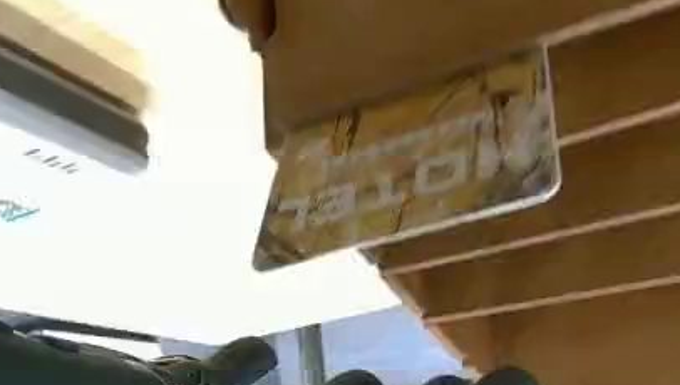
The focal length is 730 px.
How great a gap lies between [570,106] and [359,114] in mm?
47

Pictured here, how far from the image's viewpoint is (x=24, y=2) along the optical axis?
9.26 inches

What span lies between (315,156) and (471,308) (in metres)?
0.08

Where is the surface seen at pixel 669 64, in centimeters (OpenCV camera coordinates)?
(6.9, -2.7, 14.9)

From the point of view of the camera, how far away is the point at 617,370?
22.4 centimetres

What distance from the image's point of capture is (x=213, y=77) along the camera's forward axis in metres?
0.29

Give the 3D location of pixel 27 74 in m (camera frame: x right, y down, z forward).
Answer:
(-0.107, -0.040, 0.252)

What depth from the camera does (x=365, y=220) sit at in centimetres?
12.1

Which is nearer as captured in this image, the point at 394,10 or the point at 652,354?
the point at 394,10

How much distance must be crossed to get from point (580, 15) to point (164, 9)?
0.518 ft

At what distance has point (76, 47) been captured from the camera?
260mm

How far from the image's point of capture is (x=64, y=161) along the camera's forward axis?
27.6cm

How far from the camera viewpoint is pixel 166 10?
24.7 centimetres

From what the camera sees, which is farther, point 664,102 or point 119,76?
point 119,76

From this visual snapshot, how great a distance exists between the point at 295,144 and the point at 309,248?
0.03m

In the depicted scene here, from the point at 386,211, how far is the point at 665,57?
75 millimetres

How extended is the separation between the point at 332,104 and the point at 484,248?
56mm

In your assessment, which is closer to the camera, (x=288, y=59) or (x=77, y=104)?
(x=288, y=59)

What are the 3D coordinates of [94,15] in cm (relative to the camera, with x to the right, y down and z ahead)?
(-8.1, -5.9, 24.5)

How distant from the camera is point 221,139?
33.1 cm

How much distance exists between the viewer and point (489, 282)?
19.9cm
